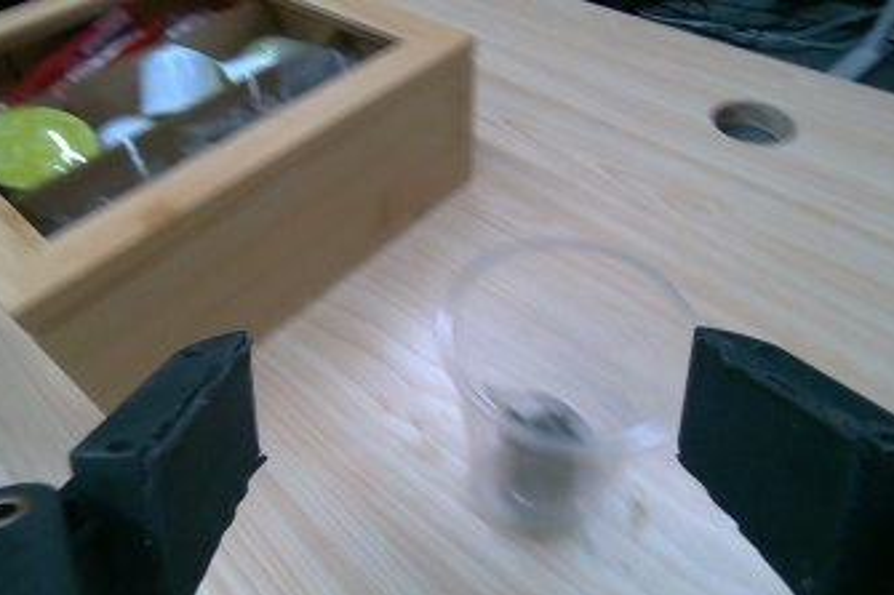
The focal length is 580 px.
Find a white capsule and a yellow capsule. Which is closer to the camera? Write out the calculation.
White capsule: at (177, 78), depth ≈ 29.8 cm
Yellow capsule: at (25, 145), depth ≈ 26.8 cm
Compare the depths: 26.8 < 29.8
Closer: yellow capsule
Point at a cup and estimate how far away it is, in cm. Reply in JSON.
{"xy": [561, 382], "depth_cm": 19.6}
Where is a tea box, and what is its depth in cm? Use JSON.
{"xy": [254, 201], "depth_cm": 23.1}
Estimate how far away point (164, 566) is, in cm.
6.5
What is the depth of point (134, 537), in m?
0.06
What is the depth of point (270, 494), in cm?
22.9
